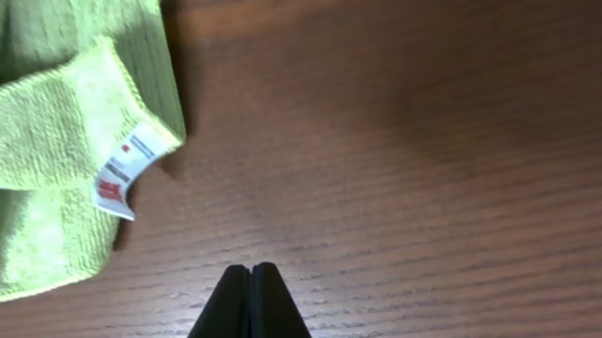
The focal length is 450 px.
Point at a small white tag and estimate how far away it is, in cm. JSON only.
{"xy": [145, 146], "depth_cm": 17.7}
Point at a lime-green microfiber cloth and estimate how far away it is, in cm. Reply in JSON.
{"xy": [7, 52], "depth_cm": 21.0}
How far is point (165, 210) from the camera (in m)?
0.197
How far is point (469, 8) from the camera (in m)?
0.168
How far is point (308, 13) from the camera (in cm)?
18.4
